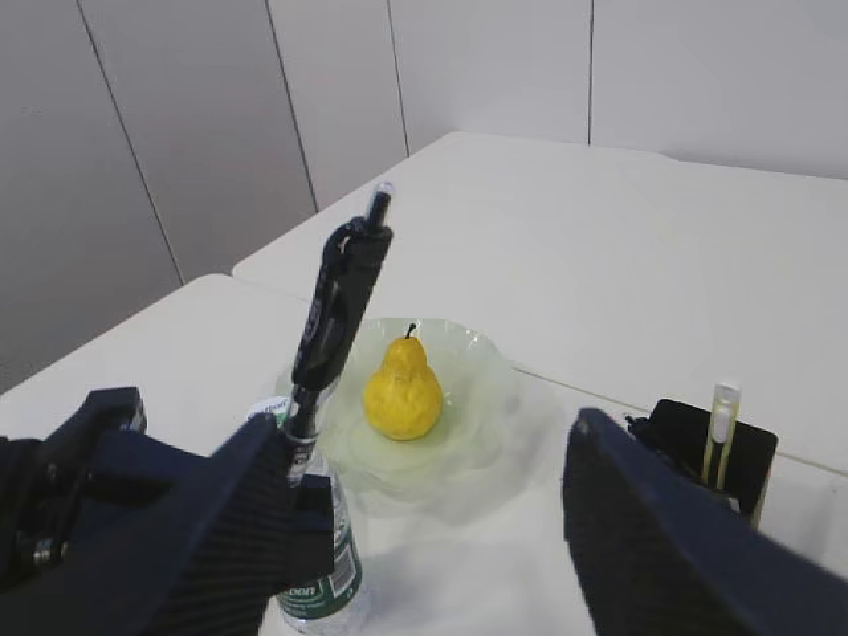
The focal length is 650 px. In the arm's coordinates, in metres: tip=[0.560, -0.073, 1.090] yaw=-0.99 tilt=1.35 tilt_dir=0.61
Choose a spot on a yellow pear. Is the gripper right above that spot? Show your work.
Yellow pear: at (402, 396)
Where the gripper would land: below the image
Error right in the image ≈ -0.047 m
Error up in the image ≈ 0.315 m
Image right, in the arm's axes = (cos(yaw), sin(yaw)) = (cos(-0.99), sin(-0.99)) = (0.549, -0.836)
Image up, in the arm's axes = (-sin(yaw), cos(yaw)) = (0.836, 0.549)
Move = error right × image right + error up × image up = -0.047 × (0.549, -0.836) + 0.315 × (0.836, 0.549) = (0.238, 0.212) m
Goal = tip + move = (0.560, -0.073) + (0.238, 0.212) = (0.798, 0.139) m
Distance to move = √(0.238² + 0.212²) = 0.319 m
Lined up (within 0.02 m)? 0.319 ≥ 0.02, so no
